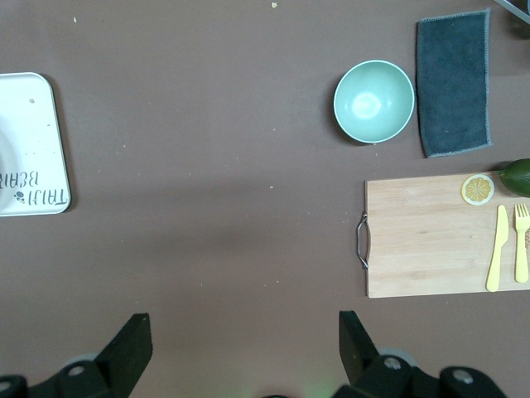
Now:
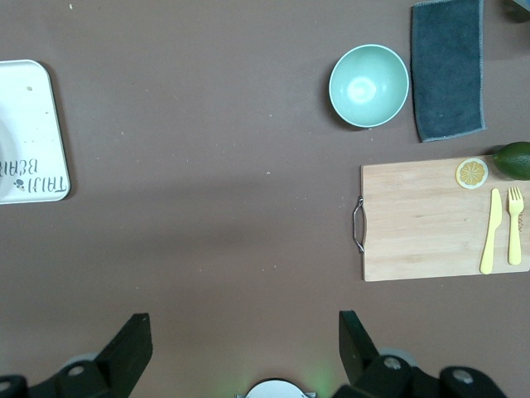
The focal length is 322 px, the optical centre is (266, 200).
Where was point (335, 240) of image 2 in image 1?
[339, 256]
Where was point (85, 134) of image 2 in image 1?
[87, 147]
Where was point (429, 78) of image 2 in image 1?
[434, 93]
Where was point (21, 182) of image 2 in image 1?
[21, 194]
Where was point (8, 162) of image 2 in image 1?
[9, 175]
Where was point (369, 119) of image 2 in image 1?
[374, 135]
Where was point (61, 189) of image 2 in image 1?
[62, 202]
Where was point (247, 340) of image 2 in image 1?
[248, 356]
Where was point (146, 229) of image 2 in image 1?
[147, 242]
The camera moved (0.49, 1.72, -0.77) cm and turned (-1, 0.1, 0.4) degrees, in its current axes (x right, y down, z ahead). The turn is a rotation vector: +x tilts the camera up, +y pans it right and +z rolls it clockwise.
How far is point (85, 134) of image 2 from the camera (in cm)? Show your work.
Match in image 1: (87, 147)
Lens distortion: small
Corrected for the turn = (87, 147) rotated by (1, -0.1, -0.4) degrees = (85, 142)
Shift in y = 142 - 134 = 8 px, too small to triangulate
Depth ≈ 62.2 cm
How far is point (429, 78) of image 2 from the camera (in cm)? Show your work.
Match in image 1: (434, 93)
Lens distortion: small
Corrected for the turn = (434, 93) rotated by (1, -0.1, -0.4) degrees = (434, 86)
Shift in y = 86 - 78 = 8 px, too small to triangulate
Depth ≈ 57.6 cm
